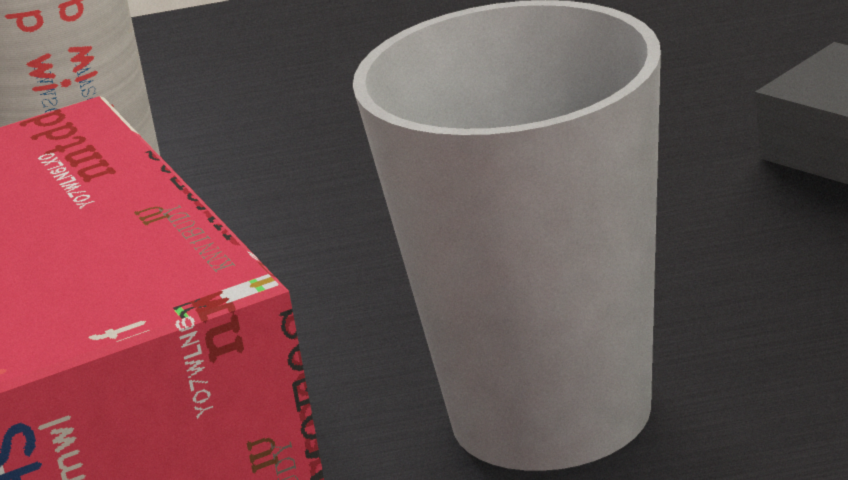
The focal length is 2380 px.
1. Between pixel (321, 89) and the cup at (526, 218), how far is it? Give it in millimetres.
268
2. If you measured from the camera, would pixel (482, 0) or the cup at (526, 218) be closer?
cup at (526, 218)
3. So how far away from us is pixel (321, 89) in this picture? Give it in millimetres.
802
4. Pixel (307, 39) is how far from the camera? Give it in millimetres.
840
